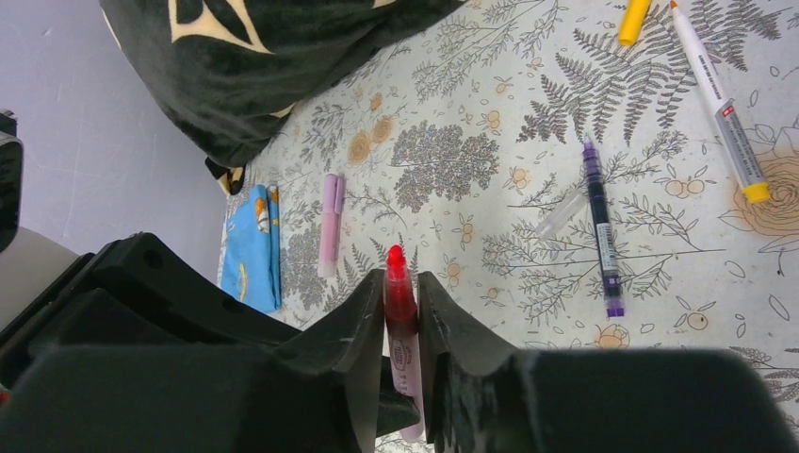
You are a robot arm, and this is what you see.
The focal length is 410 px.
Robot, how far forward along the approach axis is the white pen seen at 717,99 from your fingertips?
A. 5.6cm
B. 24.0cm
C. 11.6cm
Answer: C. 11.6cm
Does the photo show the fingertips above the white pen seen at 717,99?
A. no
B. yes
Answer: A. no
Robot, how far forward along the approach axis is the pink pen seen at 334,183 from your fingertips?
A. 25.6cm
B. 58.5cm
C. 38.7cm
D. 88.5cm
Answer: A. 25.6cm
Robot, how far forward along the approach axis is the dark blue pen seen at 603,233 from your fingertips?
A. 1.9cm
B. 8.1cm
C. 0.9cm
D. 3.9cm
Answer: B. 8.1cm
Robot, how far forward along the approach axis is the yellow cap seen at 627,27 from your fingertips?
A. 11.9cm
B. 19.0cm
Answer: B. 19.0cm
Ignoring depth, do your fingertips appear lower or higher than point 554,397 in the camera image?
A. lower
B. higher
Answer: B. higher
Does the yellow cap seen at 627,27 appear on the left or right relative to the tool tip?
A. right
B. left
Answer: A. right
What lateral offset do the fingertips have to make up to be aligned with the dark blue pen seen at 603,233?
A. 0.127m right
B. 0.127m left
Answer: A. 0.127m right
